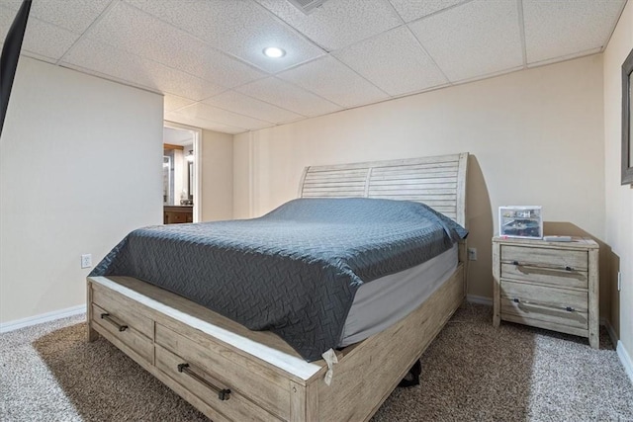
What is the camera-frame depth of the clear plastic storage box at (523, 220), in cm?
230.1
